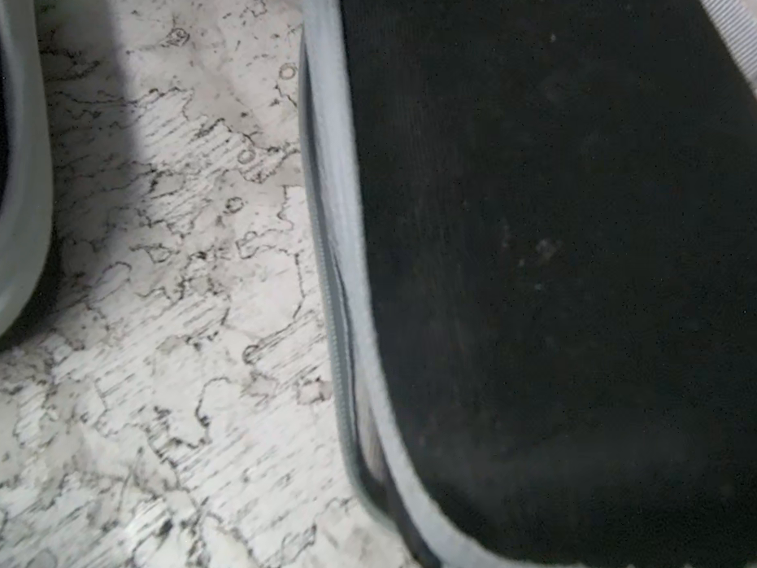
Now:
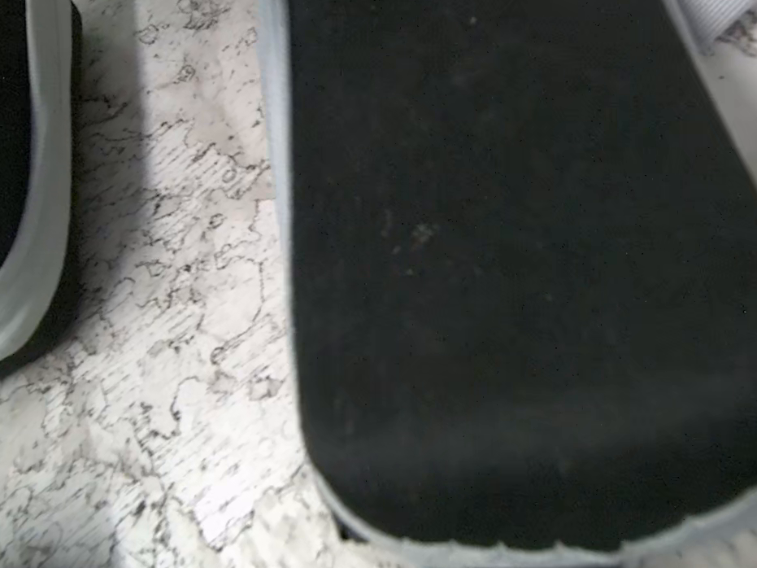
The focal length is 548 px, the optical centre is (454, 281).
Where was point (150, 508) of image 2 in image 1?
[180, 527]
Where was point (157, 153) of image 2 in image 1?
[147, 123]
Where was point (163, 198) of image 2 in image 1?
[160, 174]
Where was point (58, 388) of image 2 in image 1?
[33, 389]
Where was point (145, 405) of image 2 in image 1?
[161, 409]
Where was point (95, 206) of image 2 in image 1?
[66, 177]
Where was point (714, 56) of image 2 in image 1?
[756, 91]
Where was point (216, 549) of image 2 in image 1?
out of view
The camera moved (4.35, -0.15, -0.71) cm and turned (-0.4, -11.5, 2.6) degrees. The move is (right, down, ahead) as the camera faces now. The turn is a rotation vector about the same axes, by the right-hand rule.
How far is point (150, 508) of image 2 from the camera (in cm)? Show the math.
In image 1: (180, 527)
Lens distortion: small, but non-square pixels can throw off triangulation
Depth by eye ≈ 13.8 cm
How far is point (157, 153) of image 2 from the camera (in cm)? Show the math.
In image 1: (147, 123)
Lens distortion: small, but non-square pixels can throw off triangulation
Depth by eye ≈ 19.6 cm
